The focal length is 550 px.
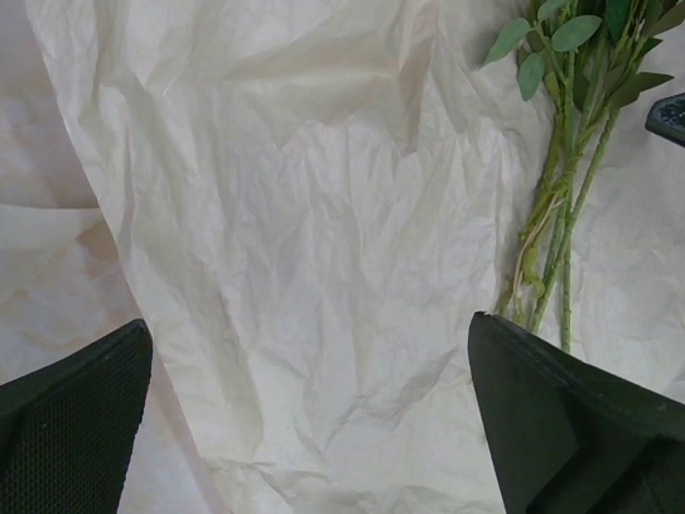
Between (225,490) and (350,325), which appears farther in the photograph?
(350,325)

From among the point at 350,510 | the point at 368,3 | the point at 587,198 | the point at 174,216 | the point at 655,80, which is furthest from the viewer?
the point at 587,198

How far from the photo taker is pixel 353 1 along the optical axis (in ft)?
0.95

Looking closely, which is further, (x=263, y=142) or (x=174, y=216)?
(x=263, y=142)

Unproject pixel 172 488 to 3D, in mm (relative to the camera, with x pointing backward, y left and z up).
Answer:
(-306, 98, -132)

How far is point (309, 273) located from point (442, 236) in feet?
0.31

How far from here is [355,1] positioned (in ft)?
0.95

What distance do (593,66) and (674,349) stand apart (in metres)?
0.22

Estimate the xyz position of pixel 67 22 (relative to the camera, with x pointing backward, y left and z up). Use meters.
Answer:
(-0.224, 0.117, 0.100)

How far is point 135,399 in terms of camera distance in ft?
0.43

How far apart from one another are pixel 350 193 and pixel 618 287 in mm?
226

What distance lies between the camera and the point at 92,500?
0.342 ft

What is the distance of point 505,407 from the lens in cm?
12.3

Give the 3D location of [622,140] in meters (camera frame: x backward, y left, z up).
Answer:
(-0.415, -0.209, 0.087)

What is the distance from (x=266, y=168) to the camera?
30.3 cm

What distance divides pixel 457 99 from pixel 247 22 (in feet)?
0.50

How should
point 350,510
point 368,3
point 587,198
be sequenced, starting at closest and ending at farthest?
point 368,3, point 350,510, point 587,198

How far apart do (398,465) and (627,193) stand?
0.856ft

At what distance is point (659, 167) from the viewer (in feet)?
1.40

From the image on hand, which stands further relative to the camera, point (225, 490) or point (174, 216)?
point (225, 490)

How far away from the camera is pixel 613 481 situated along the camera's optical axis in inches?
3.18

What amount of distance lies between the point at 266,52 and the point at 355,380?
0.649 feet

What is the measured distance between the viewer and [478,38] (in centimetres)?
37.8
